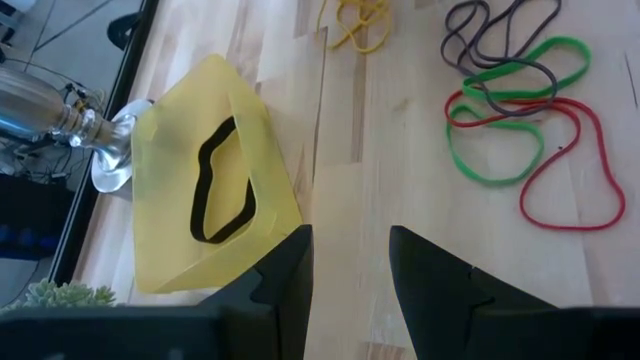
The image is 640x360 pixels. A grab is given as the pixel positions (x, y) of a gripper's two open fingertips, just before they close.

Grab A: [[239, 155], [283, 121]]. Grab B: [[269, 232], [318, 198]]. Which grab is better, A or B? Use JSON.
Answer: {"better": "A", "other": "finger_hits_object"}

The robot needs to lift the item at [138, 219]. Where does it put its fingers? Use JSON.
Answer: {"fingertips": [[240, 150], [279, 117]]}

